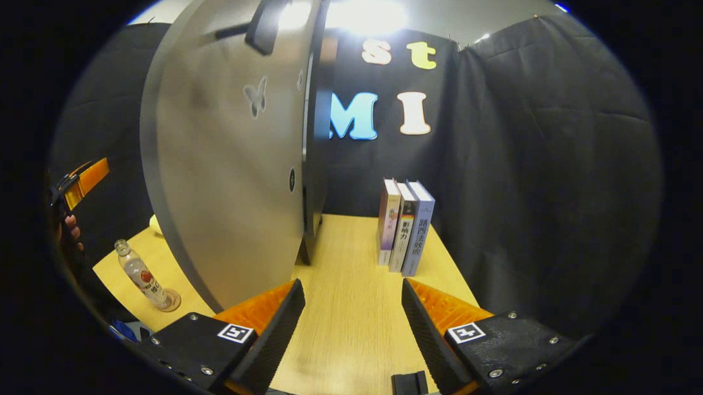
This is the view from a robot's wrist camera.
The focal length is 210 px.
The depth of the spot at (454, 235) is 35 inches.
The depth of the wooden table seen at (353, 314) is 15 inches.
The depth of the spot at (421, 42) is 37 inches.
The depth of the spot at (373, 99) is 37 inches.
